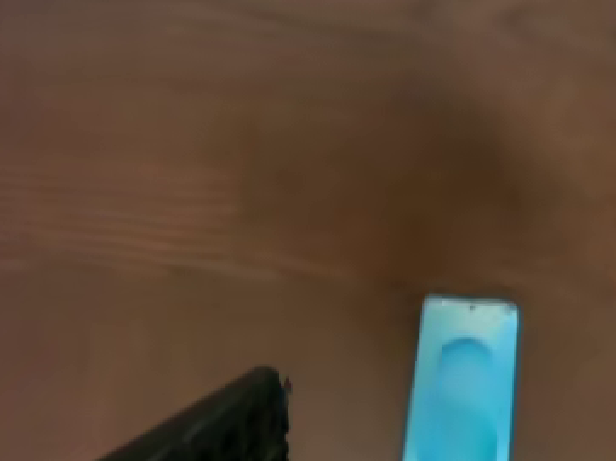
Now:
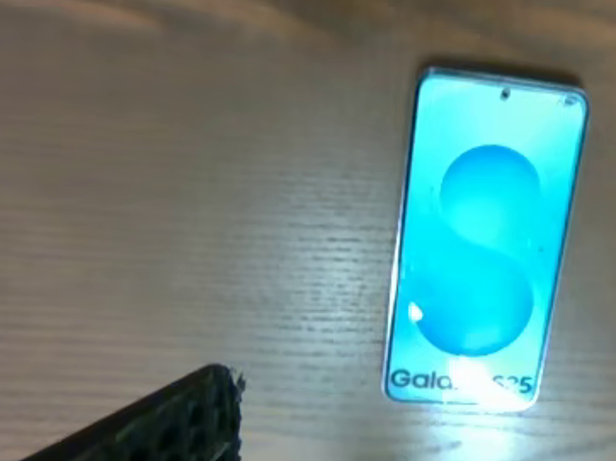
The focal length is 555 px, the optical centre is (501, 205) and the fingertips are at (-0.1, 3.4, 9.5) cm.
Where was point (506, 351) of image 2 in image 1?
out of view
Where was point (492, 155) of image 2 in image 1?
[466, 344]
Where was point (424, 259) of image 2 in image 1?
[424, 416]
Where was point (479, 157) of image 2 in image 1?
[458, 346]
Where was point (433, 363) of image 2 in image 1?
out of view
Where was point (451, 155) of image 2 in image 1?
[441, 345]
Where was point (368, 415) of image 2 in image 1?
out of view
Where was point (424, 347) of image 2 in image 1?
out of view
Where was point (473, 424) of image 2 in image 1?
out of view
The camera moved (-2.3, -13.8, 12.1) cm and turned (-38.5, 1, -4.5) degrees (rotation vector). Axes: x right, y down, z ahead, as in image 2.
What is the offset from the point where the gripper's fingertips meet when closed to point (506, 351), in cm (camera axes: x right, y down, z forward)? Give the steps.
Match in image 1: out of view, so can't triangulate
Estimated depth ≈ 24.6 cm
Right of the camera = (x - centre x) · depth / focal length = (506 - 501) · 24.6 / 555 = 0.2 cm
Down from the camera = (y - centre y) · depth / focal length = (351 - 205) · 24.6 / 555 = 6.5 cm
Offset = (right, down, depth) - fingertips = (0.2, 6.5, 24.6) - (-0.1, 3.4, 9.5) = (0.3, 3.1, 15.1) cm
Between the fingers? no
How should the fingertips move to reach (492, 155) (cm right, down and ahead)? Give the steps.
Match in image 1: (466, 344)
Lens distortion: small
With the camera's turn undone = (466, 344) rotated by (38.5, -1, 4.5) degrees = (458, -51)
Shift in y = -51 - 155 = -206 px
Pixels from centre = -51 - 205 = -256 px
Depth = (focal length · move down - pixels from centre · move ahead) / shift = (555 · (-13.8) - (-256) · 12.1) / (-206) = (-7659 - (-3097.6)) / (-206) = -4561.4 / (-206) = 22.1 cm
Right of the camera = (x - centre x) · depth / focal length = (492 - 501) · 22.1 / 555 = -0.4 cm
Down from the camera = (y - centre y) · depth / focal length = (155 - 205) · 22.1 / 555 = -2.0 cm
Offset = (right, down, depth) - fingertips = (-0.4, -2.0, 22.1) - (-0.1, 3.4, 9.5) = (-0.3, -5.4, 12.6) cm
Between the fingers? no
